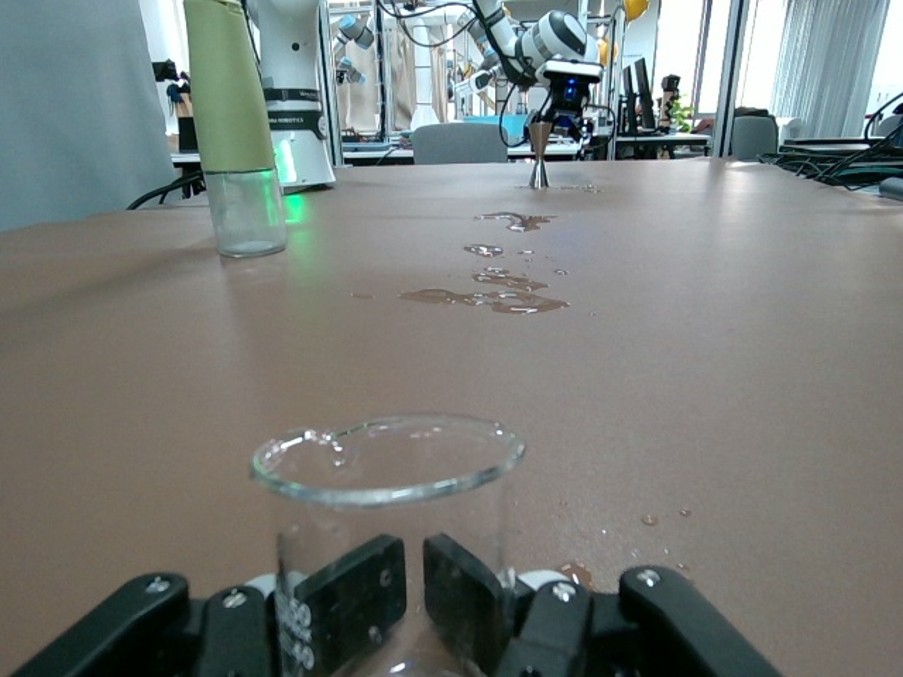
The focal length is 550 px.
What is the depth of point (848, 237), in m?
0.572
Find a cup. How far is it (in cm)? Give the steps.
Position in the image: (397, 574)
Endpoints: (277, 545), (504, 545)
Apparent size = 504 - 277 = 227 px
Real size: about 4.3 cm
Depth = focal length * real size / apparent size = 550 * 4.3 / 227 = 10.4 cm
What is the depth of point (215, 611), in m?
0.106
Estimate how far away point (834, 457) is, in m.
0.212
